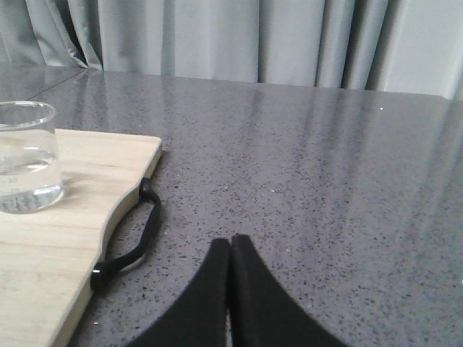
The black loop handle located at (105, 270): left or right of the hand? Left
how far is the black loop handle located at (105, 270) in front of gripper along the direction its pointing Roughly 6.7 cm
